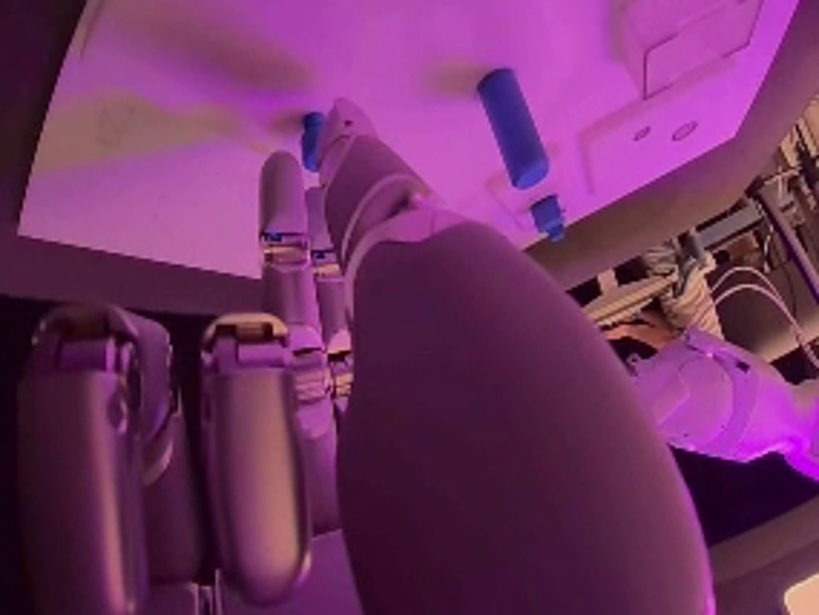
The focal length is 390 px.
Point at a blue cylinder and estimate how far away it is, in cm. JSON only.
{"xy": [501, 93], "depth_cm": 14.2}
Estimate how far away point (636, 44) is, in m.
0.141
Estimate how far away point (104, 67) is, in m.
0.094
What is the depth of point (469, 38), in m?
0.139
